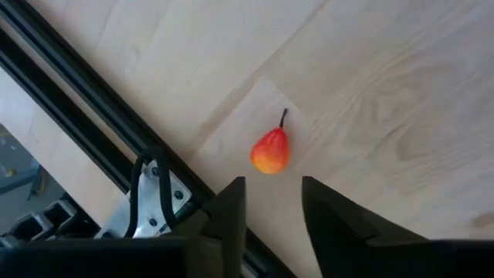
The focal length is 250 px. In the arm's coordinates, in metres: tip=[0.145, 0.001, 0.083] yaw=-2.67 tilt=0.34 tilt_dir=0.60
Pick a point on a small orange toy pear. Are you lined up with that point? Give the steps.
Small orange toy pear: pixel (270, 153)
Spot straight below the gripper: (302, 124)
Error right in the picture ≈ -0.019 m
Error up in the picture ≈ -0.017 m
Picture right, in the arm's axes = (cos(yaw), sin(yaw)) = (cos(-2.67), sin(-2.67)) = (-0.891, -0.454)
Picture up, in the arm's axes = (-sin(yaw), cos(yaw)) = (0.454, -0.891)
Move = error right · picture right + error up · picture up = -0.019 · (-0.891, -0.454) + (-0.017) · (0.454, -0.891) = (0.009, 0.024) m
New position = tip + move = (0.145, 0.001) + (0.009, 0.024) = (0.154, 0.025) m
Distance to move = √(0.009² + 0.024²) = 0.026 m
Lined up (within 0.02 m)? 0.026 ≥ 0.02, so no
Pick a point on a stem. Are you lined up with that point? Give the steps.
Stem: pixel (285, 111)
Spot straight below the gripper: (302, 124)
Error right in the picture ≈ -0.013 m
Error up in the picture ≈ 0.009 m
Picture right, in the arm's axes = (cos(yaw), sin(yaw)) = (cos(-2.67), sin(-2.67)) = (-0.891, -0.454)
Picture up, in the arm's axes = (-sin(yaw), cos(yaw)) = (0.454, -0.891)
Move = error right · picture right + error up · picture up = -0.013 · (-0.891, -0.454) + 0.009 · (0.454, -0.891) = (0.016, -0.002) m
New position = tip + move = (0.145, 0.001) + (0.016, -0.002) = (0.161, -0.001) m
Distance to move = √(0.016² + (-0.002)²) = 0.016 m
Lined up (within 0.02 m)? 0.016 < 0.02, so yes
